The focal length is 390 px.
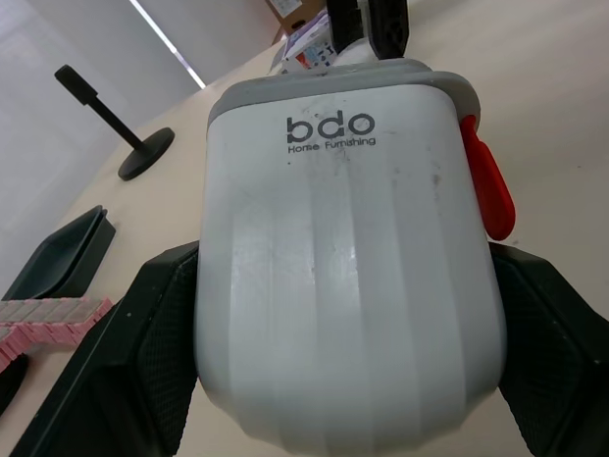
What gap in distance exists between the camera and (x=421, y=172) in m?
0.077

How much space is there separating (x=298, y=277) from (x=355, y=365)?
18 mm

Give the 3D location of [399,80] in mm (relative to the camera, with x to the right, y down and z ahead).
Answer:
(22, -34, 88)

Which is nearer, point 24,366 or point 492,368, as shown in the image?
point 492,368

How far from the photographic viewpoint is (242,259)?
0.240 ft

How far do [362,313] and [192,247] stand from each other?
0.149 feet

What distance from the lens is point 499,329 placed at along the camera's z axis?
68mm

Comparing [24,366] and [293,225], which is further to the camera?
[24,366]

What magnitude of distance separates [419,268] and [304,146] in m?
0.035

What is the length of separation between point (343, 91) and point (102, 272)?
15.59 inches

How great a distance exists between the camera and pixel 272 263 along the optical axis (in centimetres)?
7.2

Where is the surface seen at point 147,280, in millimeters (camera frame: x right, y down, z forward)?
(-31, 10, 75)

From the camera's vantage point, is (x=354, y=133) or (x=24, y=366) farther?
(x=24, y=366)

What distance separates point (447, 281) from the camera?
67mm

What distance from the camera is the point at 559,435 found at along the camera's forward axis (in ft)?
0.203

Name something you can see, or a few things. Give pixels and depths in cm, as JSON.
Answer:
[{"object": "soap case", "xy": [346, 289], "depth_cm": 6.7}]

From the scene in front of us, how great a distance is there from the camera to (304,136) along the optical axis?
0.277ft

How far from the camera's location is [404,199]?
2.91 inches
